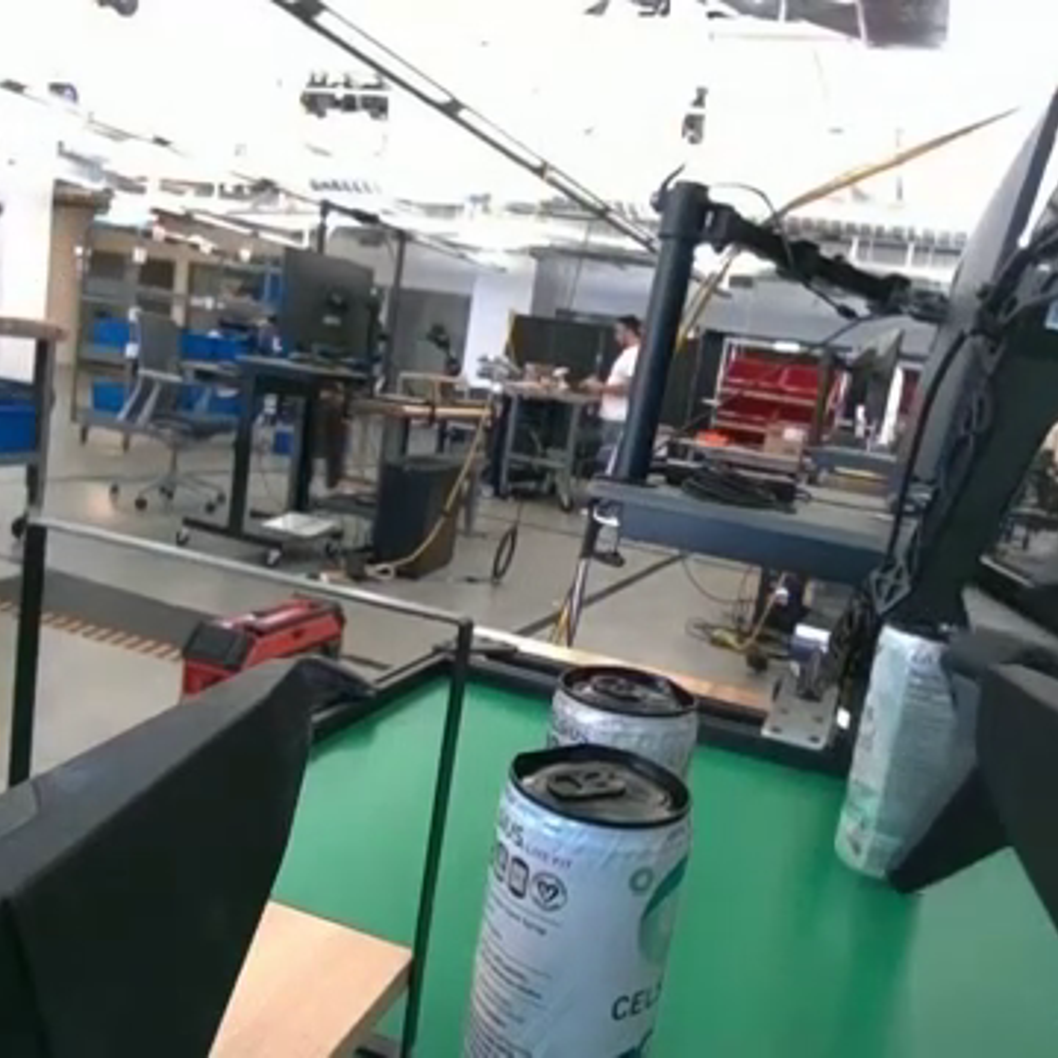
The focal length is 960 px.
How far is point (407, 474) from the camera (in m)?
4.626
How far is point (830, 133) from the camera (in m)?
4.485
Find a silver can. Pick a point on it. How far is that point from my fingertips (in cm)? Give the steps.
Where the fingertips would meet: at (648, 706), depth ≈ 11.0 cm
Silver can: at (595, 806), depth ≈ 26.3 cm
Forward = object depth - fingertip depth = 26.3 - 11.0 = 15.3 cm
Right of the fingertips ≈ -0.1 cm
Down from the fingertips ≈ 5.5 cm
Distance = √(forward² + right² + down²) = √(15.3² + (-0.1)² + 5.5²) = 16.3 cm
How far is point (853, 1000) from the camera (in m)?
0.449
